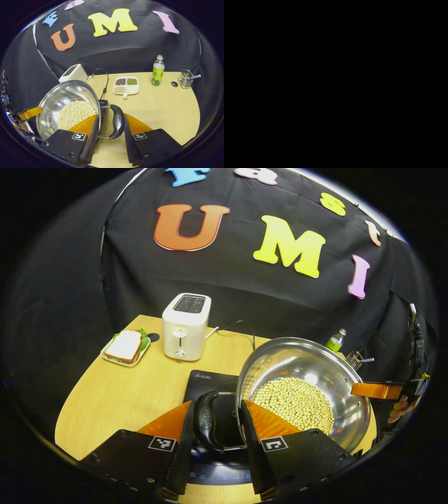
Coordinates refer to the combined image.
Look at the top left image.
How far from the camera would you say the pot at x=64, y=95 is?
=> ~22.8 cm
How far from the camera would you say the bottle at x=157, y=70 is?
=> ~33.4 cm
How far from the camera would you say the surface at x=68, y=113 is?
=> ~19.8 cm
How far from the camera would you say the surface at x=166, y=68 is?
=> ~57.4 cm
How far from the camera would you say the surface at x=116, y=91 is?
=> ~45.2 cm
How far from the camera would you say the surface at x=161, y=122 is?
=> ~24.2 cm
